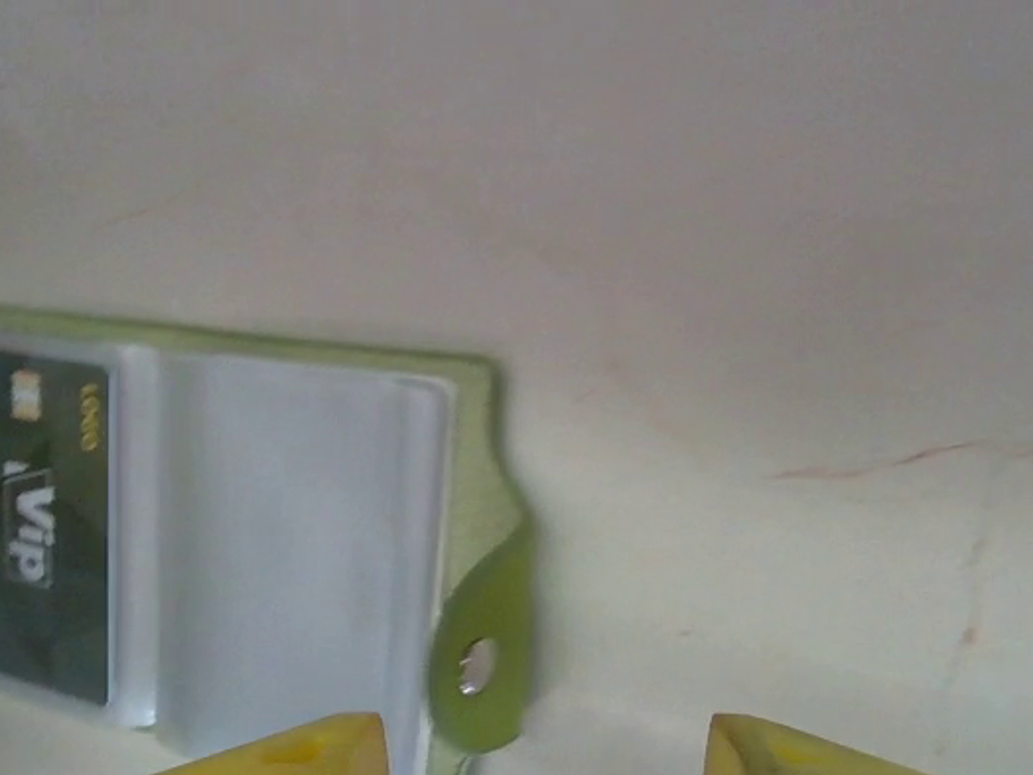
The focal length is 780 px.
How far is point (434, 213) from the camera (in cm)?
16.0
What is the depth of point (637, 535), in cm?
15.7
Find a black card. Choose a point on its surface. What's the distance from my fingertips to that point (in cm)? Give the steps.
Where the fingertips would meet: at (545, 750), depth: about 9.4 cm
Black card: at (28, 415), depth: about 18.6 cm
Forward = object depth - fingertip depth = 18.6 - 9.4 = 9.2 cm
Right of the fingertips: about -12.4 cm
Down from the fingertips: about -4.8 cm
Straight-line distance = sqrt(forward^2 + right^2 + down^2) = sqrt(9.2^2 + (-12.4)^2 + (-4.8)^2) = 16.2 cm
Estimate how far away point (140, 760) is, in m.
0.21
